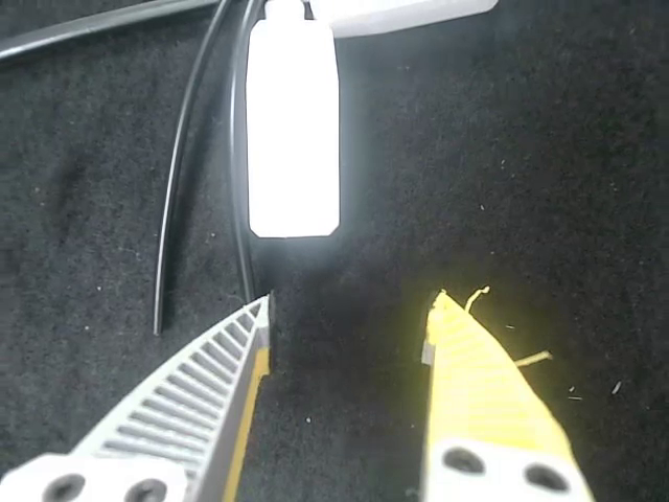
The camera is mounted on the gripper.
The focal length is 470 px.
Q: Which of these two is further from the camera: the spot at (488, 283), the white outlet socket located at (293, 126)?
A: The spot at (488, 283), I'd say.
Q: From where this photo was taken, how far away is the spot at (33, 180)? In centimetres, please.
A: Depth: 13.9 centimetres.
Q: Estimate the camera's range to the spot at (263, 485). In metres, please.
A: I'd say 0.146 metres.
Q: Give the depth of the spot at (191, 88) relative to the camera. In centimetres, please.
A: It's roughly 12.6 centimetres from the lens.
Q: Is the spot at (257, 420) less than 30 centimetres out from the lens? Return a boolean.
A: true
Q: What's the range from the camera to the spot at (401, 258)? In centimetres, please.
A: The spot at (401, 258) sits about 14.1 centimetres away.
